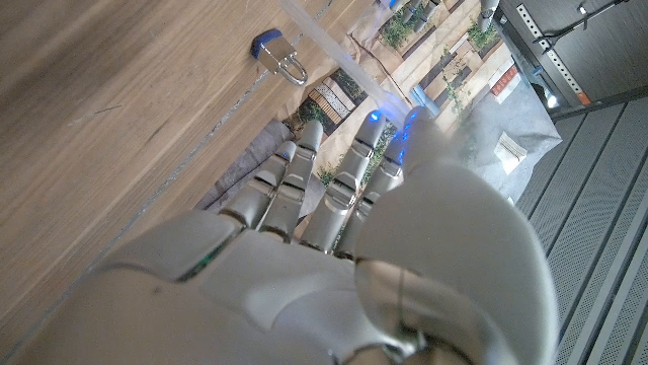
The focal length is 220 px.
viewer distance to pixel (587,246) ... 1.21m
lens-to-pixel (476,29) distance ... 0.83m
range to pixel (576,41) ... 1.51m
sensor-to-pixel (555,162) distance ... 1.69m
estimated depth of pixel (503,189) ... 0.81m
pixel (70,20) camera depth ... 0.12m
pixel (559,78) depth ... 1.73m
